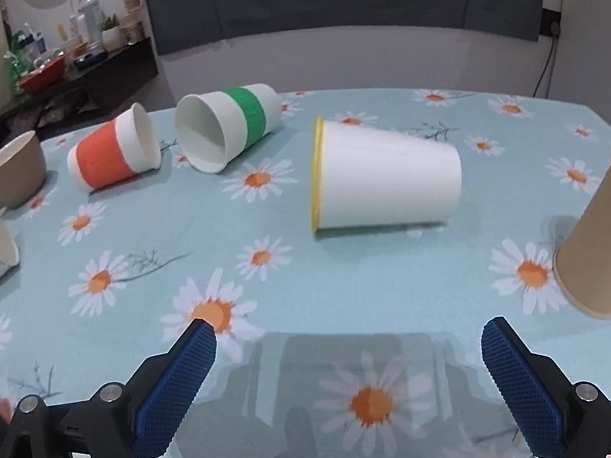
(1) If you use the green-banded cup located at (228, 127) as a reference, is the orange-banded cup located at (115, 157) on the left or the right in the photo?
Solution: Left
(2) Is the width of the yellow-rimmed white cup located at (384, 182) under 9 centimetres? Return a boolean.
Solution: True
(3) With respect to the yellow-rimmed white cup located at (384, 182), what is the relative position of the orange-banded cup located at (115, 157) along the camera's left/right, up/down and forward/back axes? A rough figure will do.
Solution: Left 24 centimetres; up 4 centimetres; forward 7 centimetres
